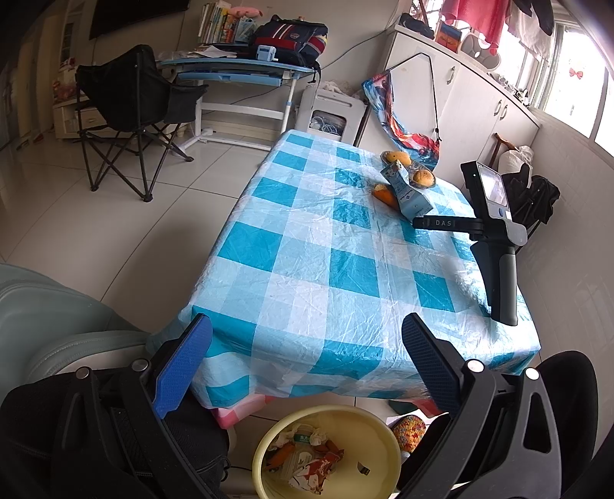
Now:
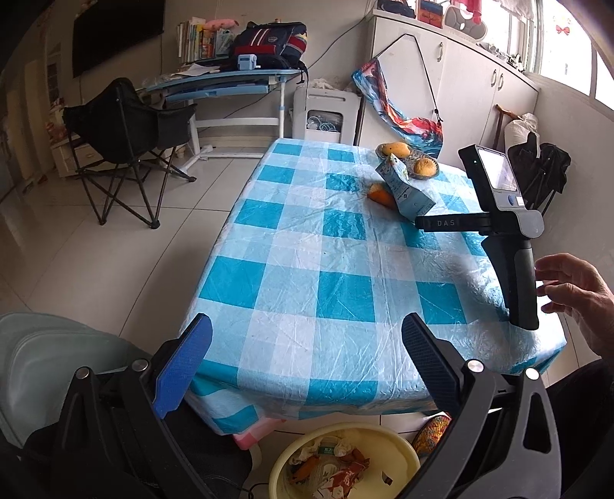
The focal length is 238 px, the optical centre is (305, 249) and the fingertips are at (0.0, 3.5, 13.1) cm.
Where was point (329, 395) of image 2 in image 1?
[340, 358]
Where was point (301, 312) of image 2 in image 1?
[316, 280]
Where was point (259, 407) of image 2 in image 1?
[254, 379]
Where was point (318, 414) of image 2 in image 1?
[310, 390]
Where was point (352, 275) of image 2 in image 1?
[359, 256]
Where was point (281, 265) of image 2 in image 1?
[296, 238]
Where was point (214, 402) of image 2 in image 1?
[216, 366]
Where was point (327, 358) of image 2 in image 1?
[339, 322]
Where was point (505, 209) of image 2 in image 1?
[496, 217]
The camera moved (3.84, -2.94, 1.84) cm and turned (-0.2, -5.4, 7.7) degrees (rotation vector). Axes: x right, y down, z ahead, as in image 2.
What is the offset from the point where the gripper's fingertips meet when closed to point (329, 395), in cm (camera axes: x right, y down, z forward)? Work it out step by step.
Match in image 1: (340, 358)
Lens distortion: noticeable, but triangulation still works here
Without the rotation = (340, 358) rotated by (0.2, 5.4, -7.7) degrees = (378, 352)
Disparity in x = 378 - 329 = 49 px
Pixels from centre = 378 - 305 = 73 px
Depth = (focal length * move right - pixels from centre * move ahead) / disparity = (238 * 3.84 - 73 * 1.84) / 49 = (913.92 - 134.32) / 49 = 779.6 / 49 = 15.9 cm
Right of the camera ≈ 1.9 cm
Down from the camera ≈ 11.4 cm
Offset = (right, down, depth) - fingertips = (1.9, 11.4, 15.9) - (0.0, 3.5, 13.1) = (1.9, 7.9, 2.8) cm
Would the fingertips close on that exact spot? no
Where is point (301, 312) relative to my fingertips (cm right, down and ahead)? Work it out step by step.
Match in image 1: (316, 280)
Lens distortion: small
Without the rotation = (316, 280) rotated by (0.2, 5.4, -7.7) degrees = (343, 276)
Disparity in x = 343 - 301 = 42 px
Pixels from centre = 343 - 305 = 38 px
Depth = (focal length * move right - pixels from centre * move ahead) / disparity = (238 * 3.84 - 38 * 1.84) / 42 = (913.92 - 69.92) / 42 = 844 / 42 = 20.1 cm
Right of the camera ≈ -0.3 cm
Down from the camera ≈ 5.5 cm
Offset = (right, down, depth) - fingertips = (-0.3, 5.5, 20.1) - (0.0, 3.5, 13.1) = (-0.3, 2.0, 7.0) cm
Would the fingertips close on that exact spot? no
